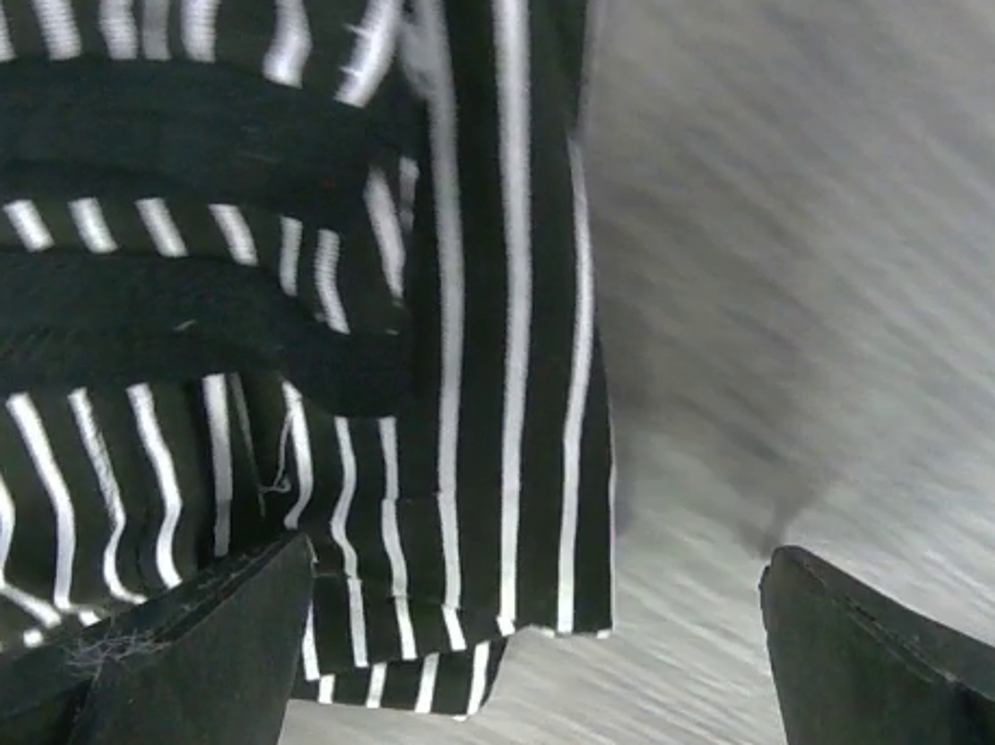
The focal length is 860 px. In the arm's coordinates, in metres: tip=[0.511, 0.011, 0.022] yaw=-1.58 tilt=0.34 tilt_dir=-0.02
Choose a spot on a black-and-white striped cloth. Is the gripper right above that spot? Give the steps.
Black-and-white striped cloth: pixel (177, 326)
Spot straight below the gripper: (533, 556)
Offset right in the picture ≈ -0.050 m
Offset up in the picture ≈ 0.046 m
Picture right, in the arm's axes = (cos(yaw), sin(yaw)) = (cos(-1.58), sin(-1.58)) = (-0.009, -1.000)
Picture up, in the arm's axes = (-sin(yaw), cos(yaw)) = (1.000, -0.009)
Move = offset right * picture right + offset up * picture up = -0.050 * (-0.009, -1.000) + 0.046 * (1.000, -0.009) = (0.046, 0.050) m
Goal = tip + move = (0.511, 0.011) + (0.046, 0.050) = (0.557, 0.061) m
Distance to move = sqrt(0.046^2 + 0.050^2) = 0.068 m
Lined up (within 0.02 m)? 0.068 >= 0.02, so no
